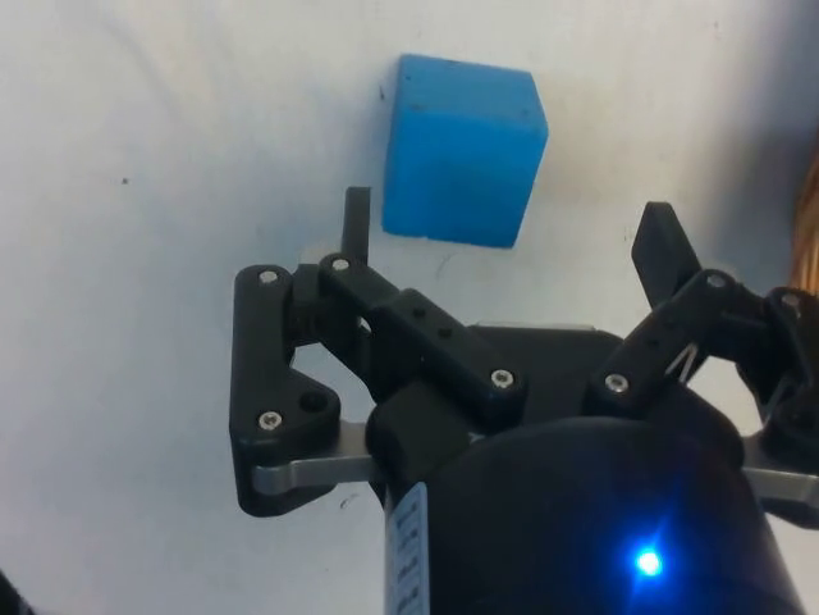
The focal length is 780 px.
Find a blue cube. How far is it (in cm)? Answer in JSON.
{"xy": [470, 131], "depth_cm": 25.9}
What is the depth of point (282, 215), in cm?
33.6
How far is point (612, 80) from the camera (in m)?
0.301
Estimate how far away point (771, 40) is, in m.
0.292
